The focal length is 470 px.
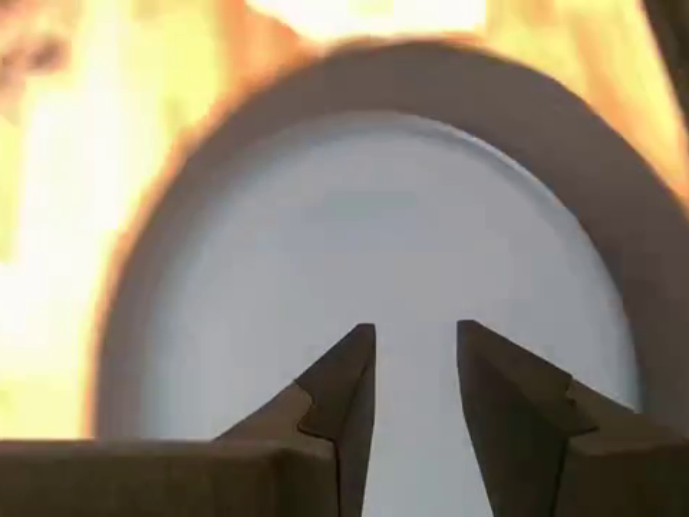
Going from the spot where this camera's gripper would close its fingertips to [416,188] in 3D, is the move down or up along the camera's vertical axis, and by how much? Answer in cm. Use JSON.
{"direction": "up", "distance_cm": 5.9}

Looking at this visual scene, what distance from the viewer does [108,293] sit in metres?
0.368

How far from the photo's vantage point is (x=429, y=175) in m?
0.256

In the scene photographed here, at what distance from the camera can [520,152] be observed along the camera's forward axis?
23.7 cm

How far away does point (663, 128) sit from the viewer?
0.209 meters

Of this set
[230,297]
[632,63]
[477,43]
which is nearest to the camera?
[632,63]

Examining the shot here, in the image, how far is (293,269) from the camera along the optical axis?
28.6cm

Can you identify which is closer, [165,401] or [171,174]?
[165,401]

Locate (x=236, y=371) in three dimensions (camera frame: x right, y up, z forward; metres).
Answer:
(-0.066, -0.069, 0.290)

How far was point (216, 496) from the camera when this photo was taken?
3.5cm

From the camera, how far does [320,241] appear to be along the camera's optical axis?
280 millimetres

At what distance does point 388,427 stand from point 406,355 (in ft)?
0.124

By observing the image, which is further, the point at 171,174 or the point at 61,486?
the point at 171,174

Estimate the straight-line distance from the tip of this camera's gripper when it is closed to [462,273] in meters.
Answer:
0.138

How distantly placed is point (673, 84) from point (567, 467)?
0.231 m

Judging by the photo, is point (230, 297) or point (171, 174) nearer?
point (230, 297)

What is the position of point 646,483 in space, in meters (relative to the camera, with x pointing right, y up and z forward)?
(0.028, -0.021, 0.041)

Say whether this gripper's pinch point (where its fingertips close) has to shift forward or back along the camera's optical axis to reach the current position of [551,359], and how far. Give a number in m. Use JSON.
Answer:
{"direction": "forward", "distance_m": 0.099}

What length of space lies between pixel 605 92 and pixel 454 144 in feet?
0.259

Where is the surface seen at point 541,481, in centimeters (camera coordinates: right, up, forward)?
(2.7, -3.1, 6.1)

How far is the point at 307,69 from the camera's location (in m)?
0.316

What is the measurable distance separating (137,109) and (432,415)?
0.348m

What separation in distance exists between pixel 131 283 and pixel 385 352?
212 millimetres

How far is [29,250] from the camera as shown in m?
0.431

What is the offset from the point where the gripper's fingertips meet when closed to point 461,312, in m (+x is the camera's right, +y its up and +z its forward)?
(0.043, -0.007, 0.125)

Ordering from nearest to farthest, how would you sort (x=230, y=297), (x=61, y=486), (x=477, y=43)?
(x=61, y=486) < (x=477, y=43) < (x=230, y=297)

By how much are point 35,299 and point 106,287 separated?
0.297ft
